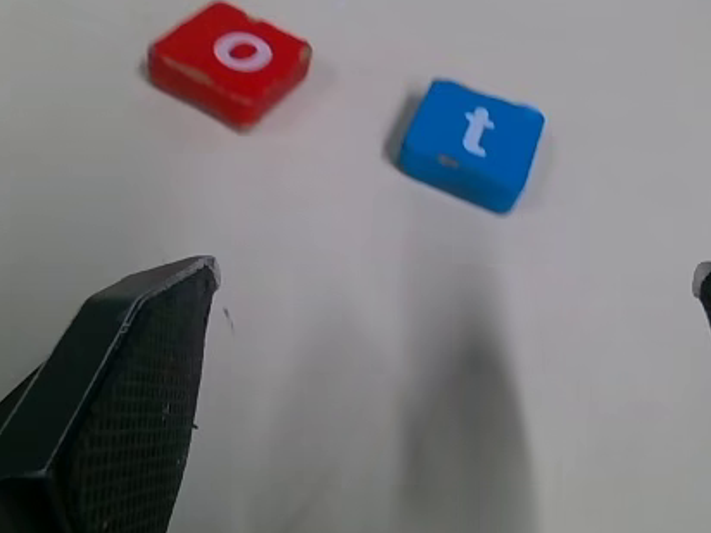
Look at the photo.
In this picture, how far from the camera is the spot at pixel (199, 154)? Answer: Close to 6.2 inches.
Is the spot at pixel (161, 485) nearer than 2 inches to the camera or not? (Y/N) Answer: N
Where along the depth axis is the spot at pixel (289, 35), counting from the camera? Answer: 7.0 inches.
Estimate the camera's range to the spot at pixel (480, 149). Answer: About 6.7 inches from the camera.
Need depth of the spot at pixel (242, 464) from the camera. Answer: Its depth is about 4.7 inches.
